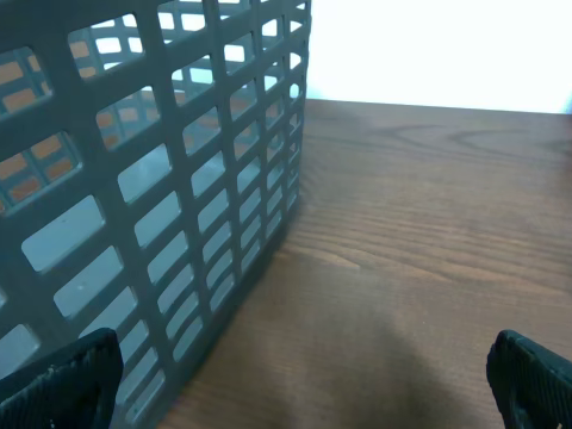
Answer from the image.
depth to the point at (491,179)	40.8 centimetres.
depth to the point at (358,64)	56.2 centimetres.
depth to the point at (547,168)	41.7 centimetres.
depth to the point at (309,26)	24.7 centimetres.
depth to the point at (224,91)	17.8 centimetres.
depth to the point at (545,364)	7.3 centimetres.
